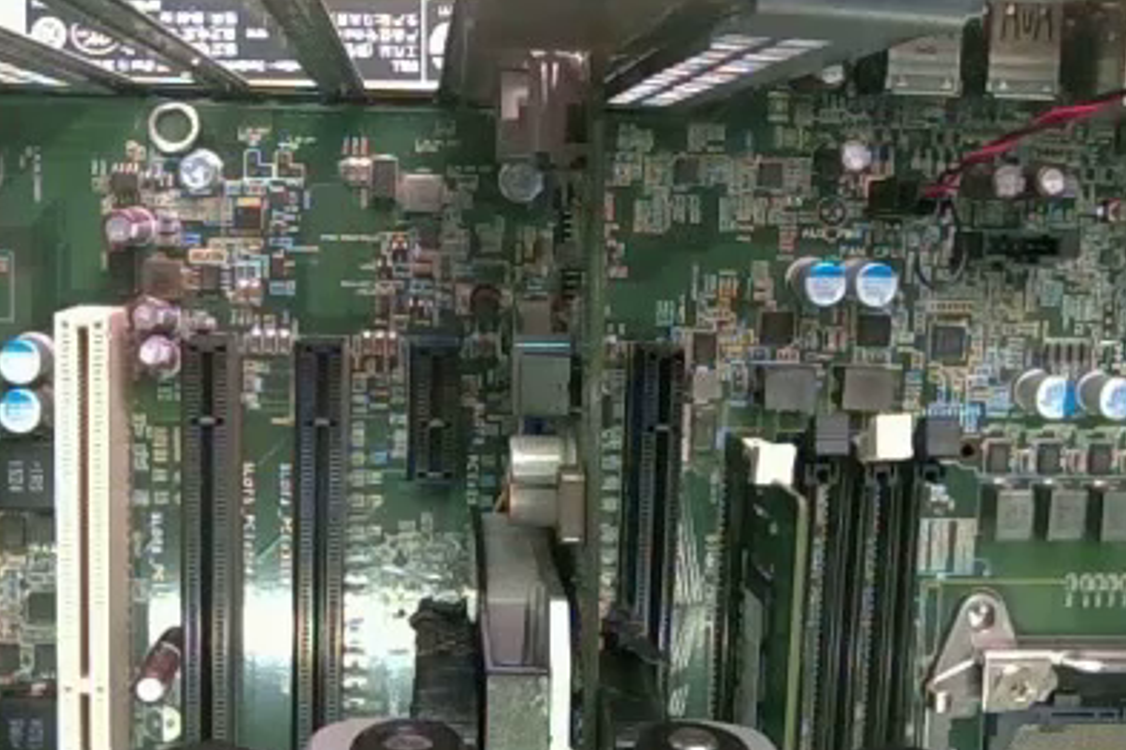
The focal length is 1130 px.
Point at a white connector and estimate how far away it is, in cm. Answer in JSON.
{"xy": [87, 551], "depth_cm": 19.8}
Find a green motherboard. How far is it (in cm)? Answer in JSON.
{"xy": [393, 261], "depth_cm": 20.9}
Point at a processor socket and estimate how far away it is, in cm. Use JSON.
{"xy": [1093, 702], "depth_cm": 22.0}
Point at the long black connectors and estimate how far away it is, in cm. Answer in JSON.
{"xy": [313, 519], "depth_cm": 21.1}
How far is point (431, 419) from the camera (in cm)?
20.6
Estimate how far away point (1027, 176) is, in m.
0.204
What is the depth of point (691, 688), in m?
0.216
